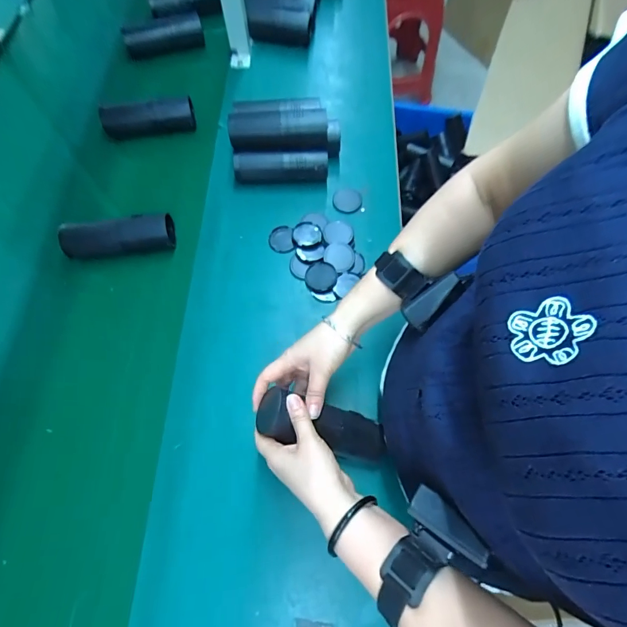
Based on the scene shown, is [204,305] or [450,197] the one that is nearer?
[450,197]

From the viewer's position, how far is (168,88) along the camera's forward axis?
93.5 cm

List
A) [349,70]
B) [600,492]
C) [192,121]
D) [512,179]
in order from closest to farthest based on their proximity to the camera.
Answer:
[600,492]
[512,179]
[192,121]
[349,70]

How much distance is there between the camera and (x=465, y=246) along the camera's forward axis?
15.32 inches

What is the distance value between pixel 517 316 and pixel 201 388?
509mm

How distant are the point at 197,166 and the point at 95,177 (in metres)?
0.29

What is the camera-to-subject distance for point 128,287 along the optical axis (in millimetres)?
626

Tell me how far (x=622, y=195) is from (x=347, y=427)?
0.35m

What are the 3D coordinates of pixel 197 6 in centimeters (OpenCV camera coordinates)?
(-30.8, -81.5, 102.3)

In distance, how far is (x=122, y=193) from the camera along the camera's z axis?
123.0 cm

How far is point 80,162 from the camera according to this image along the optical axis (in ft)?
3.64

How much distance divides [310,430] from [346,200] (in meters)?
0.43

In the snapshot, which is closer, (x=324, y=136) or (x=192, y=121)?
(x=324, y=136)

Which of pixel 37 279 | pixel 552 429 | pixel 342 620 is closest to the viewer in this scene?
pixel 552 429

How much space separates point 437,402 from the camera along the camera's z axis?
0.30 metres

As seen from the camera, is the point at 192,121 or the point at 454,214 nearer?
the point at 454,214

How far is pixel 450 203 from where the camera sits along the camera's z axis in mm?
377

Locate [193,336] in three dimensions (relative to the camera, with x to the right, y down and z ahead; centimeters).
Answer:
(-19.9, 3.8, 64.2)

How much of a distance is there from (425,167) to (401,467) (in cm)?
115.2

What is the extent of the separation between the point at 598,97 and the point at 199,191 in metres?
1.22

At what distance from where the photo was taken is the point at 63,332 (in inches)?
23.99

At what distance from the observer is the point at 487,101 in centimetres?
102.3

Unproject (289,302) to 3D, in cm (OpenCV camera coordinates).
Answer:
(-3.8, -1.8, 60.9)
